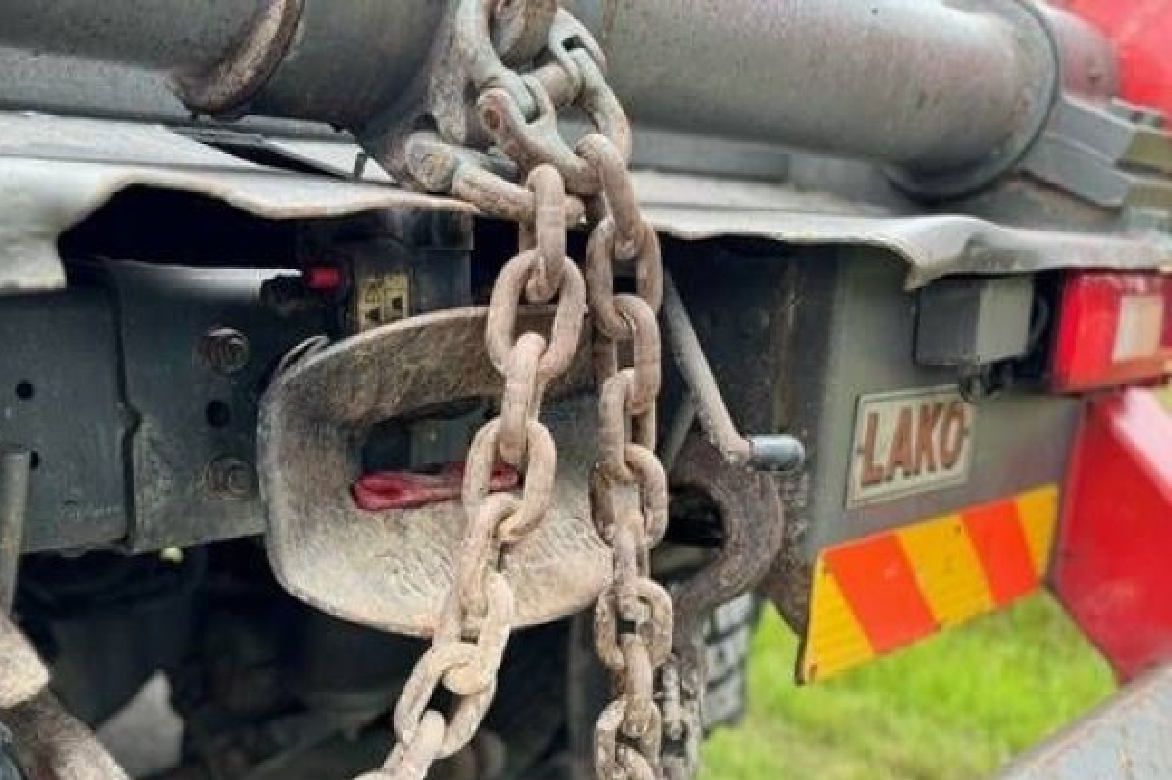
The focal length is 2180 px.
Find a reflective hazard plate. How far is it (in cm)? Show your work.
Pixel: (925, 579)
Edges: (804, 636), (1055, 517)
Size in pixels = sqrt((1055 - 804)**2 + (636 - 517)**2) = 278 px
Actual size ~ 28.5 cm
Distance from the camera = focal length * actual size / size in pixels = 2180 * 28.5 / 278 = 223.5 cm
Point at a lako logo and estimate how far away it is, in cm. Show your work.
Pixel: (909, 444)
Edges: (848, 479), (973, 408)
Size in pixels = sqrt((973 - 848)**2 + (479 - 408)**2) = 144 px
Actual size ~ 14.1 cm
Distance from the camera = focal length * actual size / size in pixels = 2180 * 14.1 / 144 = 213.5 cm
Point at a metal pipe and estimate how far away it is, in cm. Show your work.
Pixel: (6, 521)
Edges: (0, 606), (14, 444)
Size in pixels = sqrt((14 - 0)**2 + (606 - 444)**2) = 163 px
Actual size ~ 12.0 cm
Distance from the camera = focal length * actual size / size in pixels = 2180 * 12.0 / 163 = 160.5 cm
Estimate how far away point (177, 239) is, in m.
1.734
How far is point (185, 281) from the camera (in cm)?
169.5
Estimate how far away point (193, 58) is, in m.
1.637
